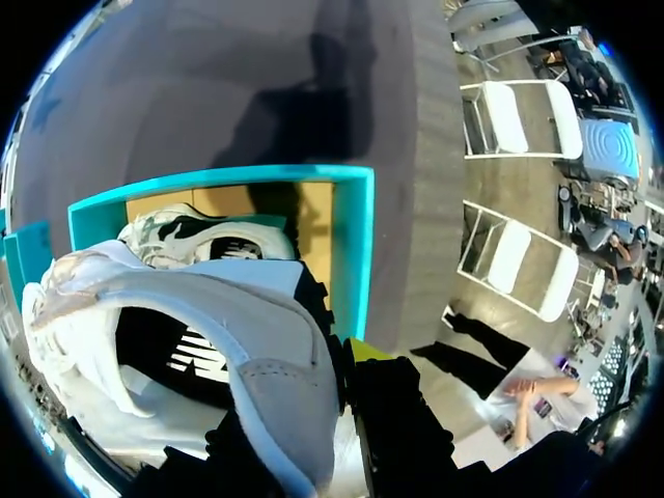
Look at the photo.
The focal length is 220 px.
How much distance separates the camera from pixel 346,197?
9.5 inches
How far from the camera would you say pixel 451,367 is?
38.7 inches
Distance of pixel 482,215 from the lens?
49.5 inches
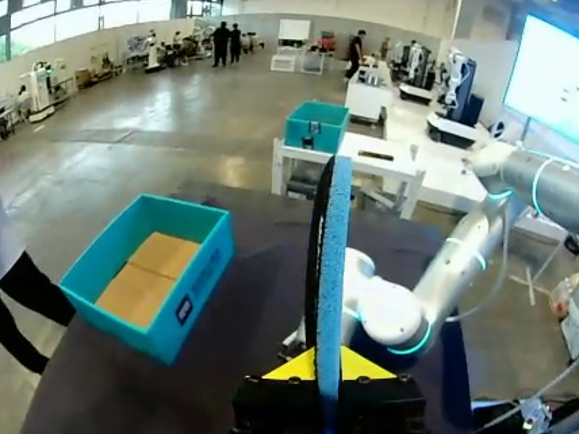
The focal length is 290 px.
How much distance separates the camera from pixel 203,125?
148.7 inches
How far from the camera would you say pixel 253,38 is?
291.2 inches
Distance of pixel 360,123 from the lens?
154.7 inches
